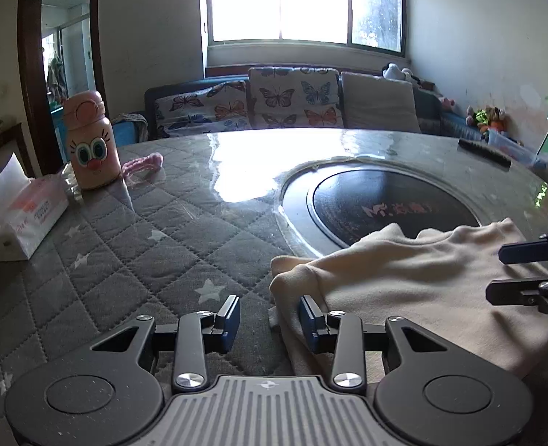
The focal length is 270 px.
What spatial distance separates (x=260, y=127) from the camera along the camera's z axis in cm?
168.1

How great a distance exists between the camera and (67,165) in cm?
46.7

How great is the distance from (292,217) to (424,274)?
150 millimetres

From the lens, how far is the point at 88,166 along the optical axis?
0.327 m

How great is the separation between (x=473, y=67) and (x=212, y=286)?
2.479 meters

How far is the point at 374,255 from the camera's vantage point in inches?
7.54

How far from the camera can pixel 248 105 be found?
165.1 cm

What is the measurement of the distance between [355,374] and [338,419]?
0.71 inches

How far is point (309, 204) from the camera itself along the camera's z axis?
31.1 cm

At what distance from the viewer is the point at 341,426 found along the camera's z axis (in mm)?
42

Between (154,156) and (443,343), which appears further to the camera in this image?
(154,156)

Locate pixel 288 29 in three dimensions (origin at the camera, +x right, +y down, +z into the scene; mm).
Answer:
(153, -1896, 2160)

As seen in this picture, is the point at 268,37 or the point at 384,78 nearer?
the point at 384,78

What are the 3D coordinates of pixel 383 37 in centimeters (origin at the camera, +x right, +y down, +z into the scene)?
(117.5, -201.0, 224.5)

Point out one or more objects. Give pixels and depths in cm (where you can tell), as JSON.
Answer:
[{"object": "small pink cloth", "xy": [143, 162], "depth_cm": 38.2}, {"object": "tissue pack", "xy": [23, 214]}, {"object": "cream garment", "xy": [413, 280], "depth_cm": 17.8}, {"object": "pink cartoon bottle", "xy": [90, 144], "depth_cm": 31.5}]

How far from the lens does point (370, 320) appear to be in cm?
14.9

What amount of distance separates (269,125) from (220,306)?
1.642m

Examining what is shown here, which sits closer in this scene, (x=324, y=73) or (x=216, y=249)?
(x=216, y=249)
